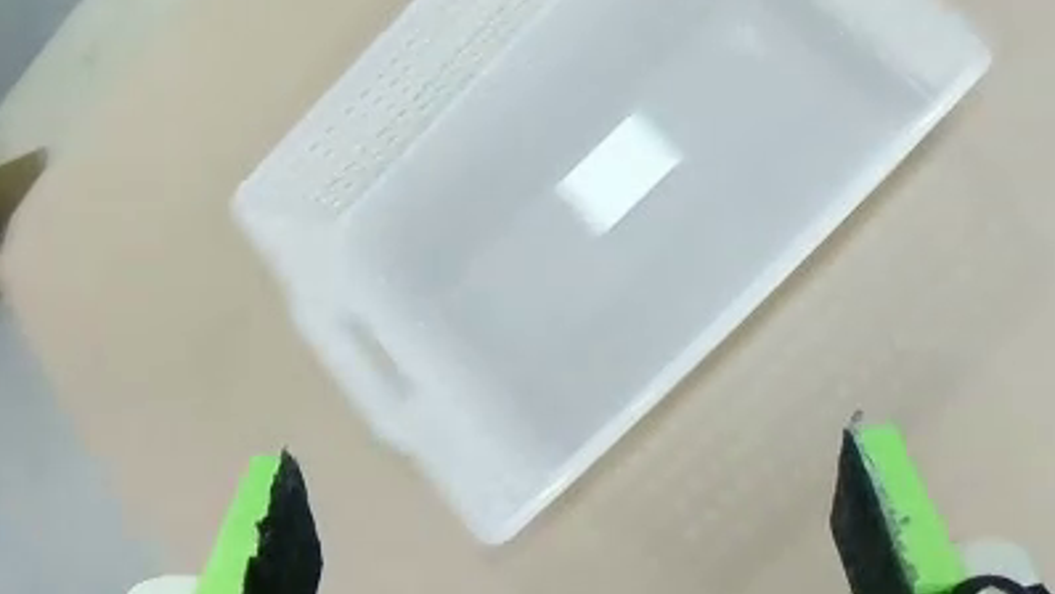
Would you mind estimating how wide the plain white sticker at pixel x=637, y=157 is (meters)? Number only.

0.034

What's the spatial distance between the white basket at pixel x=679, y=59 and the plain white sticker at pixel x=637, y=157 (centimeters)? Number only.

5.4

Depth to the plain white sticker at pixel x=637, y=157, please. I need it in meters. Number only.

0.475

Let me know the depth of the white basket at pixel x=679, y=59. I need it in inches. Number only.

18.8

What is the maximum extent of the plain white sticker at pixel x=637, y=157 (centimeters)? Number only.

5.7

